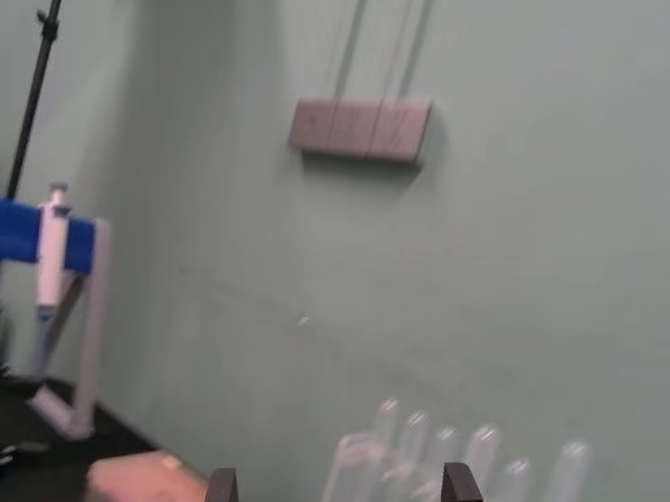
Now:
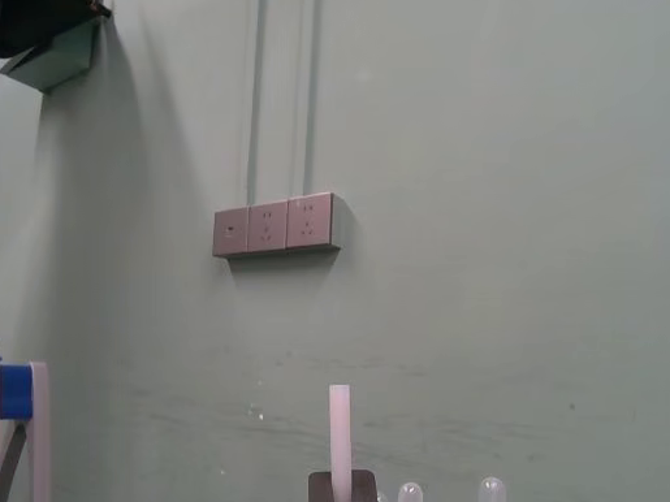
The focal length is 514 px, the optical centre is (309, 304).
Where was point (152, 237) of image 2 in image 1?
[226, 114]
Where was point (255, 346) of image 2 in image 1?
[312, 249]
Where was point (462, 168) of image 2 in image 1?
[584, 105]
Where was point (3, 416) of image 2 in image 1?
[66, 267]
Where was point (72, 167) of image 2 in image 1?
[153, 20]
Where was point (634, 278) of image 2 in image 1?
out of view
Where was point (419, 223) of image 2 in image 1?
[518, 156]
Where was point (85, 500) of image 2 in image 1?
[118, 358]
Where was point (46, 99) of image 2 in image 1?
out of view
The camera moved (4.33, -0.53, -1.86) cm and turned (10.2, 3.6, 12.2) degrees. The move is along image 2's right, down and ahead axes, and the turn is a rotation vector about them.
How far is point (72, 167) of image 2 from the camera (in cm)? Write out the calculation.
Match in image 1: (153, 20)
Lens distortion: small
Without the rotation = (153, 20) rotated by (-10.2, -3.6, -12.2) degrees = (85, 164)
Disparity in x = 85 - 72 = 13 px
Pixels from centre = 85 - 309 = -224 px
Depth = (focal length * move right - pixels from centre * move ahead) / disparity = (514 * 4.33 - (-224) * (-1.86)) / 13 = (2225.62 - 416.64) / 13 = 1808.98 / 13 = 139.2 cm
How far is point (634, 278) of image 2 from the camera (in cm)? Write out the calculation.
Match in image 1: out of view, so can't triangulate
Depth ~ 60.4 cm
